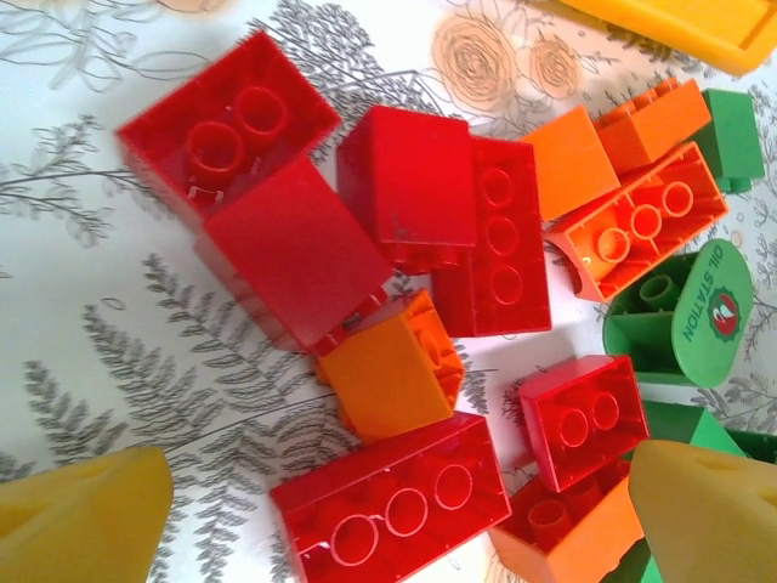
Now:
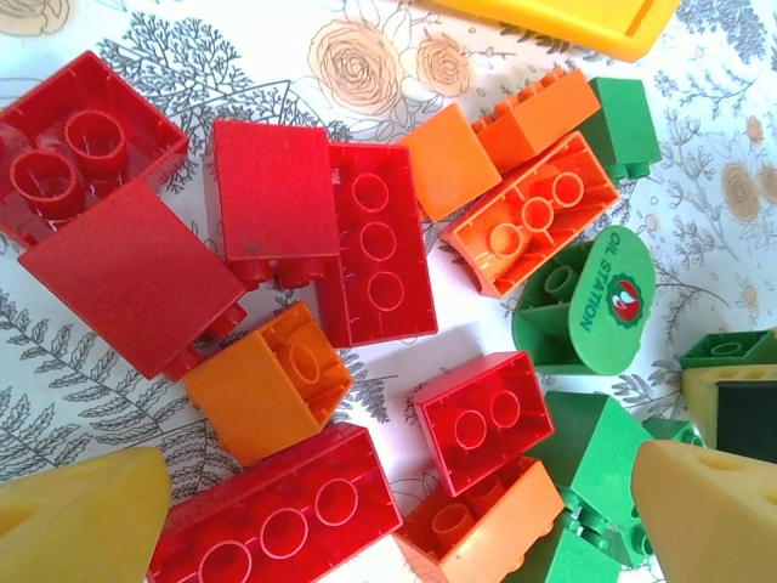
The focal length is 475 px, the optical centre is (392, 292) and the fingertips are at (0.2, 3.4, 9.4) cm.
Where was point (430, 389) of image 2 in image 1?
[534, 385]
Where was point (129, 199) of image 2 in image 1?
[296, 175]
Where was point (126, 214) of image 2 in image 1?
[294, 188]
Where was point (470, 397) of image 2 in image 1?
[574, 396]
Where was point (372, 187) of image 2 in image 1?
[499, 182]
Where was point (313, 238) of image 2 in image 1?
[456, 227]
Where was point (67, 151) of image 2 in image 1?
[236, 124]
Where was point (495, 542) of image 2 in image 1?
[597, 540]
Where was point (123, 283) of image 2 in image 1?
[288, 256]
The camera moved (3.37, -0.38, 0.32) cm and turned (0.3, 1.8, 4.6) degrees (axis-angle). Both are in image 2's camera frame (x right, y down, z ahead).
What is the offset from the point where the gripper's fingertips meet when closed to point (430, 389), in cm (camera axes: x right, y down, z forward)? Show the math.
In image 1: (534, 385)
Lens distortion: small
Corrected for the turn = (534, 385) rotated by (-0.3, -1.8, -4.6) degrees = (525, 376)
Disparity in x = 525 − 430 = 95 px
Pixels from centre = 525 − 392 = 133 px
Depth = (focal length × move right − pixels from centre × move ahead) / disparity = (475 × 3.37 − 133 × 0.32) / 95 = (1600.75 − 42.56) / 95 = 1558.19 / 95 = 16.4 cm
Right of the camera = (x − centre x) × depth / focal length = (430 − 392) × 16.4 / 475 = 1.3 cm
Down from the camera = (y − centre y) × depth / focal length = (389 − 292) × 16.4 / 475 = 3.3 cm
Offset = (right, down, depth) − fingertips = (1.3, 3.3, 16.4) − (0.2, 3.4, 9.4) = (1.1, -0.1, 7.0) cm
Between the fingers? no
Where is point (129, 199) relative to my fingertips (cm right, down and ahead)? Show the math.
In image 1: (296, 175)
Lens distortion: small
Corrected for the turn = (296, 175) rotated by (-0.3, -1.8, -4.6) degrees = (271, 186)
Disparity in x = 271 − 129 = 142 px
Pixels from centre = 271 − 392 = -121 px
Depth = (focal length × move right − pixels from centre × move ahead) / disparity = (475 × 3.37 − (-121) × 0.32) / 142 = (1600.75 − (-38.72)) / 142 = 1639.47 / 142 = 11.5 cm
Right of the camera = (x − centre x) × depth / focal length = (129 − 392) × 11.5 / 475 = -6.4 cm
Down from the camera = (y − centre y) × depth / focal length = (199 − 292) × 11.5 / 475 = -2.3 cm
Offset = (right, down, depth) − fingertips = (-6.4, -2.3, 11.5) − (0.2, 3.4, 9.4) = (-6.6, -5.7, 2.1) cm
Between the fingers? no
